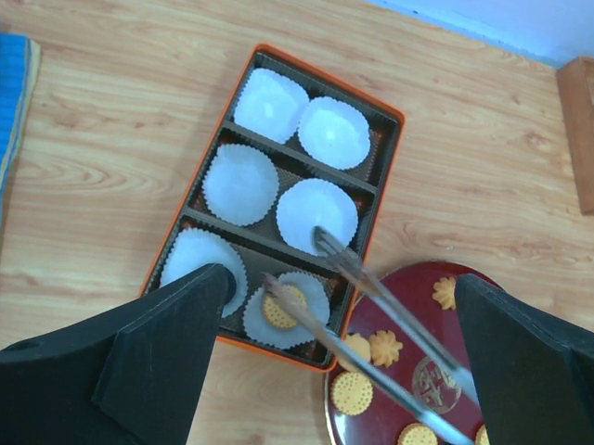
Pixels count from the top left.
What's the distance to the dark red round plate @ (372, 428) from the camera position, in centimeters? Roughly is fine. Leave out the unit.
45

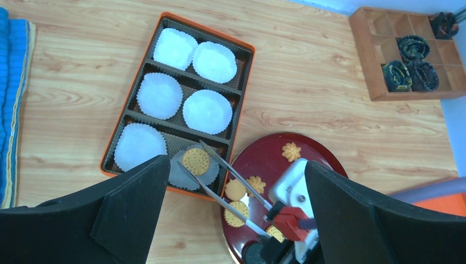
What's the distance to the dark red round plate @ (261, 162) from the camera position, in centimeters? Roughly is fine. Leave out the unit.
49

